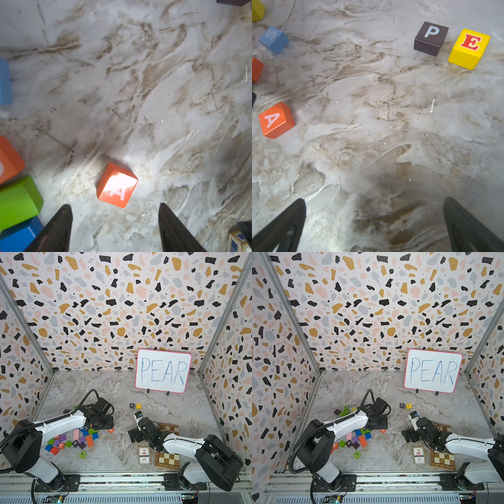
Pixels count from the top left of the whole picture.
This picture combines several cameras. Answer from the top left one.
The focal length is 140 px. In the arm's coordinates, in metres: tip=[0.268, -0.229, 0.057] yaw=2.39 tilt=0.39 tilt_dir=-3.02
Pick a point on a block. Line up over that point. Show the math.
Block: pixel (116, 185)
Spot straight below the gripper: (106, 184)
Gap right in the image ≈ 0.010 m
Gap up in the image ≈ -0.002 m
Image right, in the arm's axes = (cos(yaw), sin(yaw)) = (cos(2.39), sin(2.39)) = (-0.731, 0.683)
Image up, in the arm's axes = (-sin(yaw), cos(yaw)) = (-0.683, -0.731)
Move = gap right × image right + gap up × image up = 0.010 × (-0.731, 0.683) + (-0.002) × (-0.683, -0.731) = (-0.006, 0.008) m
Target = tip + move = (0.268, -0.229) + (-0.006, 0.008) = (0.262, -0.221) m
Length of the move = √((-0.006)² + 0.008²) = 0.010 m
Already lined up (within 0.02 m)? 0.010 < 0.02, so yes
